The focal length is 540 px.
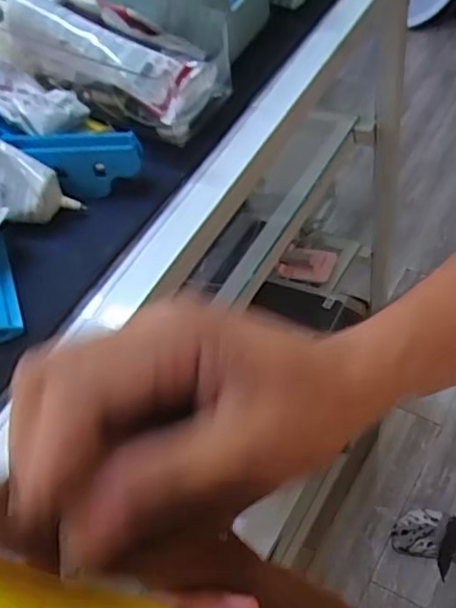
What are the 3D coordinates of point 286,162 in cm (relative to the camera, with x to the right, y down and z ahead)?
(9.8, -19.4, 84.8)

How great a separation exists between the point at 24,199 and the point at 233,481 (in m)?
0.34

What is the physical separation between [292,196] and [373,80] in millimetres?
221

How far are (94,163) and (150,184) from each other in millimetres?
41

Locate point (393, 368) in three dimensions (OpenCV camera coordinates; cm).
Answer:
(7.3, 2.9, 22.4)

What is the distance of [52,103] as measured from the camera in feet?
1.61

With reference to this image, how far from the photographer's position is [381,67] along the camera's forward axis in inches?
28.90

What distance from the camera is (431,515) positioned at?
117.5cm

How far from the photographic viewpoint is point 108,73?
468mm

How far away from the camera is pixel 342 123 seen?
0.79m

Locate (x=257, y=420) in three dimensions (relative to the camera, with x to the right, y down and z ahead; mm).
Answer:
(11, 41, 180)

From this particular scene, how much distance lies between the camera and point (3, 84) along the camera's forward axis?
50.9 cm

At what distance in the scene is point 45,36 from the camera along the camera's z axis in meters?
0.48

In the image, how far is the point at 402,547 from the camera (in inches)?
45.07

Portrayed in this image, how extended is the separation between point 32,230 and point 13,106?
0.288ft

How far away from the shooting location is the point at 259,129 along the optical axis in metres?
0.51

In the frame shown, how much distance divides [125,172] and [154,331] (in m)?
0.30

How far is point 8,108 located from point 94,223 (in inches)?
3.76

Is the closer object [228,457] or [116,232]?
[228,457]
